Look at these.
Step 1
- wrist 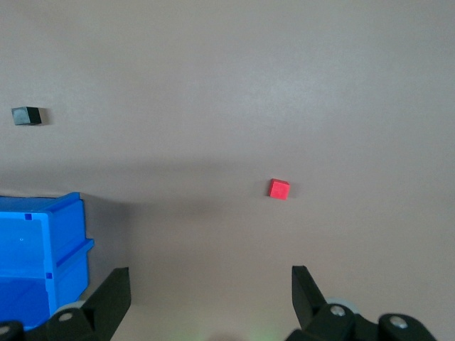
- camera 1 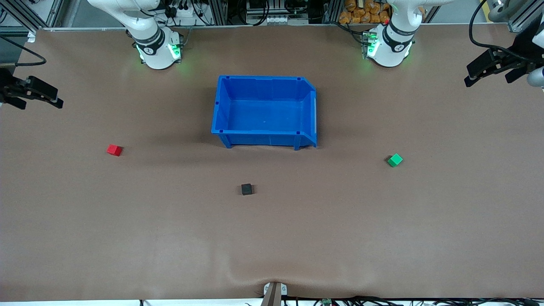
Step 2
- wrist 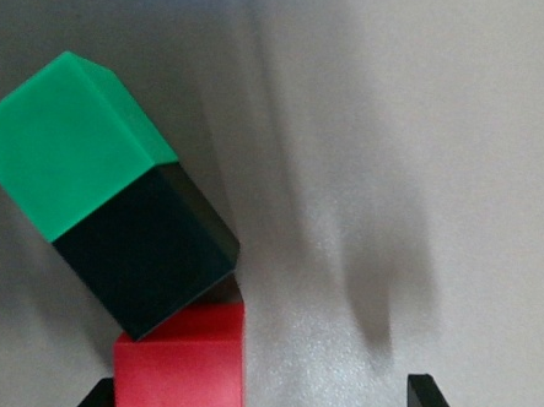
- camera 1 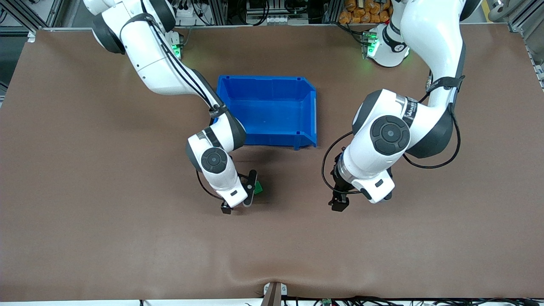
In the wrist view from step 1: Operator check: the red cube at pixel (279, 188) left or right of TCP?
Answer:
right
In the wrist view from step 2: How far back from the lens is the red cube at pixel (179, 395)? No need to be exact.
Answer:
5 inches
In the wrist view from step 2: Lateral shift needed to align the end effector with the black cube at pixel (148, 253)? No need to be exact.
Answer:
left: 1 inch
